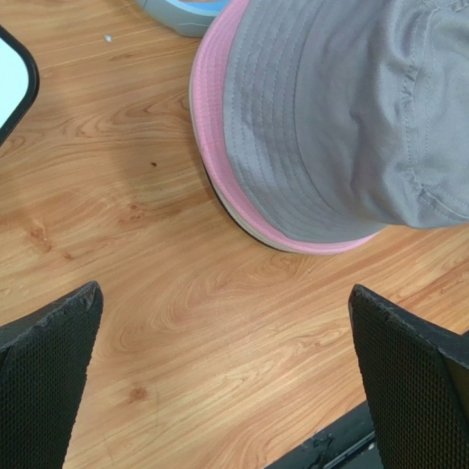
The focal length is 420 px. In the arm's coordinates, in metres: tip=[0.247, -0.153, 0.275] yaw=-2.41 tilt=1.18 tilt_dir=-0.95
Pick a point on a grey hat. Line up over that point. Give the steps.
Grey hat: pixel (384, 106)
Where the gripper would land: (155, 337)
Error right in the image ≈ 0.090 m
Error up in the image ≈ 0.105 m
Image right, in the arm's axes = (cos(yaw), sin(yaw)) = (cos(-2.41), sin(-2.41)) = (-0.744, -0.668)
Image up, in the arm's axes = (-sin(yaw), cos(yaw)) = (0.668, -0.744)
Move = error right × image right + error up × image up = 0.090 × (-0.744, -0.668) + 0.105 × (0.668, -0.744) = (0.003, -0.138) m
Goal = tip + move = (0.247, -0.153) + (0.003, -0.138) = (0.250, -0.291) m
Distance to move = √(0.003² + (-0.138)²) = 0.138 m
Lined up before moving (within 0.02 m)? 0.138 ≥ 0.02, so no
